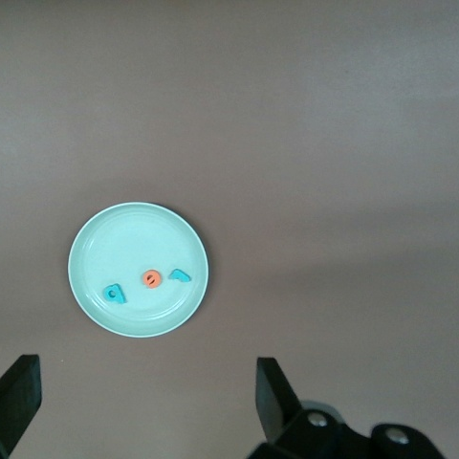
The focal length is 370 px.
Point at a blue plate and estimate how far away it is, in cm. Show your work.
Location: (130, 241)
Edge pixels: (68, 270), (207, 270)
Size in pixels = 207 − 68 = 139 px
Physical size ≈ 19.8 cm
Distance = focal length × physical size / size in pixels = 370 × 19.8 / 139 = 52.7 cm
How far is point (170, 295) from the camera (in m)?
0.545
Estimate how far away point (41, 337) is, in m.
0.572
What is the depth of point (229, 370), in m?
0.571
